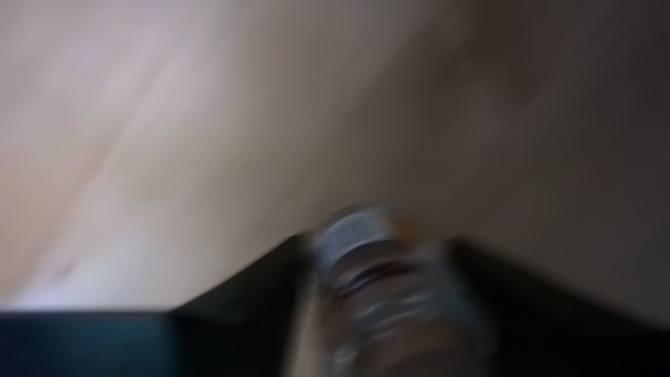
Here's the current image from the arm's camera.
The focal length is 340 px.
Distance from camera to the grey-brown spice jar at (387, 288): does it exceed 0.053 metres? Yes.
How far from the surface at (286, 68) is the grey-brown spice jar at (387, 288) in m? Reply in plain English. Straight-line distance, the grey-brown spice jar at (387, 288) to the surface at (286, 68): 0.073 metres.
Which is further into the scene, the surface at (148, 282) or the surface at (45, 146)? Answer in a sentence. Of the pair the surface at (148, 282) and the surface at (45, 146), the one farther out is the surface at (148, 282).
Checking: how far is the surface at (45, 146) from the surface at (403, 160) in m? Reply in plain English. Straight-line distance, the surface at (45, 146) to the surface at (403, 160): 0.114 metres.
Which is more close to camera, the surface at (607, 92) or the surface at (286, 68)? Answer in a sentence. Between the surface at (607, 92) and the surface at (286, 68), the one more in the foreground is the surface at (286, 68).
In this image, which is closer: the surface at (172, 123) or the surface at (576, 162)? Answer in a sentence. Of the surface at (172, 123) and the surface at (576, 162), the lower depth value goes to the surface at (172, 123).
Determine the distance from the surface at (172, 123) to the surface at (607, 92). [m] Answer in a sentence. A string stretched from the surface at (172, 123) to the surface at (607, 92) would measure 0.159 metres.
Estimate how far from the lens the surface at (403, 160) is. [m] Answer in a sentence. The camera is separated from the surface at (403, 160) by 0.124 metres.
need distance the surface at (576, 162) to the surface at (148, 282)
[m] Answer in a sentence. The distance of the surface at (576, 162) from the surface at (148, 282) is about 0.174 metres.
